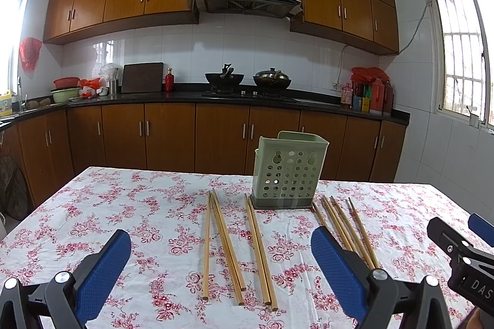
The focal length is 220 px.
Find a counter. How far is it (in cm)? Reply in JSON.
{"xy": [187, 98], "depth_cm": 145.3}
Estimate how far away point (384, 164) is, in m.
1.603
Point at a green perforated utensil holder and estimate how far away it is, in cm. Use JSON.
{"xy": [289, 170], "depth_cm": 38.5}
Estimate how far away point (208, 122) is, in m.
1.510
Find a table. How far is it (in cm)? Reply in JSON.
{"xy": [116, 221], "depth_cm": 34.1}
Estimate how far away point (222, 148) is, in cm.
158.2
